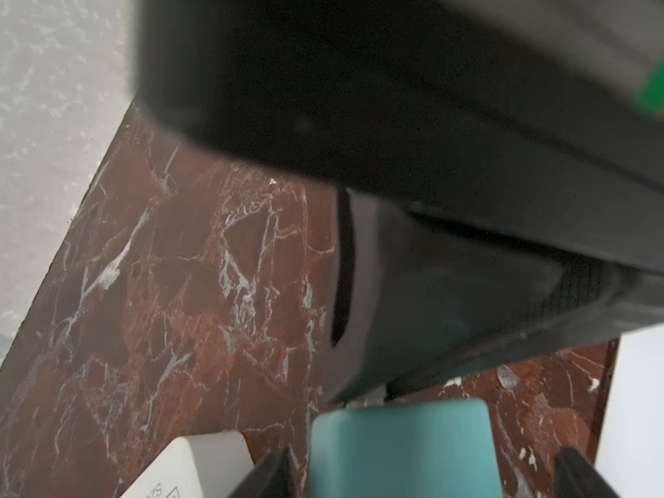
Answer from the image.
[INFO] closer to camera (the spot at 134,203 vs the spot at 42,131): the spot at 134,203
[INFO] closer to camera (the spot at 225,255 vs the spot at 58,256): the spot at 225,255
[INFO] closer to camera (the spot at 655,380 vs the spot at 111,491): the spot at 655,380
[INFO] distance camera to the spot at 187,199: 12.7 inches
